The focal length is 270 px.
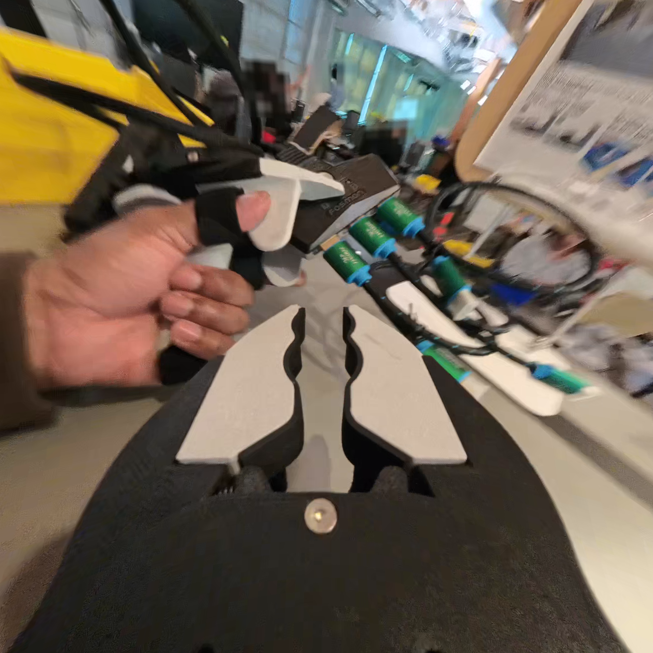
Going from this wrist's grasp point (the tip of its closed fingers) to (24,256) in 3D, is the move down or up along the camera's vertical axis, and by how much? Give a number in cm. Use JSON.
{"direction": "up", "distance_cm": 2.4}

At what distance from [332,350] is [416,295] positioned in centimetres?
18.6

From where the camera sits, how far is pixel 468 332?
0.186 metres

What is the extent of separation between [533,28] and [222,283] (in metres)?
0.453

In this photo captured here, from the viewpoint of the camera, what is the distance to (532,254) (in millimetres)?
1956

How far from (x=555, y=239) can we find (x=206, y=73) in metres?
3.856

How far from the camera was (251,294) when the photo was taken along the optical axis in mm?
187

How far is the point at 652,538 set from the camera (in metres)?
0.211

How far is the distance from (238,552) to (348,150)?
5061 millimetres

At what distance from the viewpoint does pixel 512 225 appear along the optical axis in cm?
322.3

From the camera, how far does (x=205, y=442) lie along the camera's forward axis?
0.219ft

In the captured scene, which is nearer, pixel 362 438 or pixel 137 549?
pixel 137 549

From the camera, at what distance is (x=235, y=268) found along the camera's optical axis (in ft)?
0.650

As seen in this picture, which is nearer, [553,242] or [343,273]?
[343,273]

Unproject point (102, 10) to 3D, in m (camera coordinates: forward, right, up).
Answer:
(3.077, -2.519, 3.547)

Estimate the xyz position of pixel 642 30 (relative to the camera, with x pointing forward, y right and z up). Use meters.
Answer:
(0.259, 0.298, 0.279)

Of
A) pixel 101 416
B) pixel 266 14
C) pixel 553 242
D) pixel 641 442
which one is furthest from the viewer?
pixel 266 14

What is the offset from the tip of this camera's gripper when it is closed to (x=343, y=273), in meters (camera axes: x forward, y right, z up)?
(0.032, 0.012, 0.026)

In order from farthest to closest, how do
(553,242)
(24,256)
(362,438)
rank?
(553,242) → (24,256) → (362,438)

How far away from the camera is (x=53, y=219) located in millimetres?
269

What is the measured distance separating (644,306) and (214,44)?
1.794 m

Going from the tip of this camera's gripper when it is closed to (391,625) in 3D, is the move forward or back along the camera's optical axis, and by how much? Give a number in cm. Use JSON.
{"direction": "back", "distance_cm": 10.6}

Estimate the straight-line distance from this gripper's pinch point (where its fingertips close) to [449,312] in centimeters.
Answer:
8.2

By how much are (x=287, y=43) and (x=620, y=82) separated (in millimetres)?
6744

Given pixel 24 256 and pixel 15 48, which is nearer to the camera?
pixel 24 256

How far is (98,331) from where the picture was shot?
13.5cm

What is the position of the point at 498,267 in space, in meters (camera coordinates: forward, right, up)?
(1.918, 1.204, 0.411)
